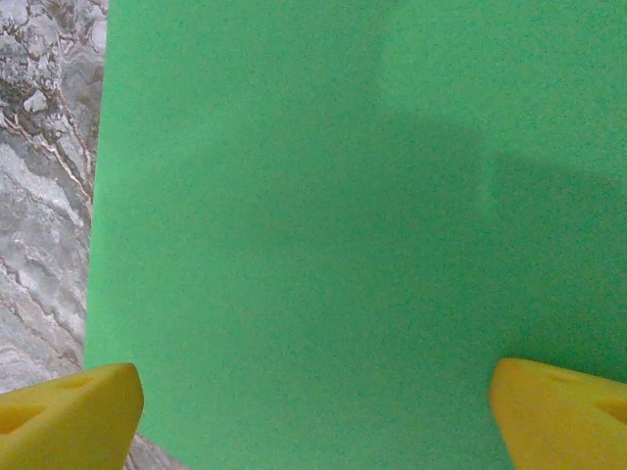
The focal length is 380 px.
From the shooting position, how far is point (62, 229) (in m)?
0.167

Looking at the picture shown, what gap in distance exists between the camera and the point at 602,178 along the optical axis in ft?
0.259

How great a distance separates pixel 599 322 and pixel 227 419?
0.118m

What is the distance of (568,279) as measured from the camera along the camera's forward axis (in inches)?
3.31

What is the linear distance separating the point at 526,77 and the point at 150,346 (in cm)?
15.2

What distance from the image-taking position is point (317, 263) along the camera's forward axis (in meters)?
0.112

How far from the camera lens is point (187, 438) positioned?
14.8cm

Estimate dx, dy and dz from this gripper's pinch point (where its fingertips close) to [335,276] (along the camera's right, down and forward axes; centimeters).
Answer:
(0.5, -2.4, 1.7)

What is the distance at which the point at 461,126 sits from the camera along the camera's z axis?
0.295 ft

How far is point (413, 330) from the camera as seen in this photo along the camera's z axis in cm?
10.2

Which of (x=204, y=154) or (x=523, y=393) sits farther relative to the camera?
(x=204, y=154)

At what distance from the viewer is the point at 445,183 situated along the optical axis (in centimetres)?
9.3

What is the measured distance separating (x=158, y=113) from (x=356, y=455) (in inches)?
5.09

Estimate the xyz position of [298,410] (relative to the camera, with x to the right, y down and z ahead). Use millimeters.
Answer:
(-5, 56, 122)

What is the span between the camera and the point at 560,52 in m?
0.079

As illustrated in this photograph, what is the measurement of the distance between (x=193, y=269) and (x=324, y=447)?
0.073 meters

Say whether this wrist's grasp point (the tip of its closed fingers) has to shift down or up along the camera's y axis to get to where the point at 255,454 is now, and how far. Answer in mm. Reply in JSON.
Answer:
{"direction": "down", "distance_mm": 41}

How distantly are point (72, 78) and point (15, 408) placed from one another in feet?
0.429

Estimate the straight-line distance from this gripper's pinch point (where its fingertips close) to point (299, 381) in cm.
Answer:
3.0

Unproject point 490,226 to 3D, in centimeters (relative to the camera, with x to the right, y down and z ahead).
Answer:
(4.1, -0.2, 9.0)

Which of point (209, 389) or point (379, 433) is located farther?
point (209, 389)

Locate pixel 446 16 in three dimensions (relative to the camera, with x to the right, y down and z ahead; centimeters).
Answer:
(3.1, -5.1, 8.8)

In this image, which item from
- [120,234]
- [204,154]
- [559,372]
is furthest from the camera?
[120,234]

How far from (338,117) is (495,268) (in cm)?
5.6

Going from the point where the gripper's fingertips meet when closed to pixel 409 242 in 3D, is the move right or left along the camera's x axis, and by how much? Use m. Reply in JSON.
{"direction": "right", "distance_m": 0.024}

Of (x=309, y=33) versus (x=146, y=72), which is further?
(x=146, y=72)

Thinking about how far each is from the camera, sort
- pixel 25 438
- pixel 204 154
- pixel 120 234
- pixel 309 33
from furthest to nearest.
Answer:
pixel 120 234 > pixel 204 154 > pixel 309 33 > pixel 25 438
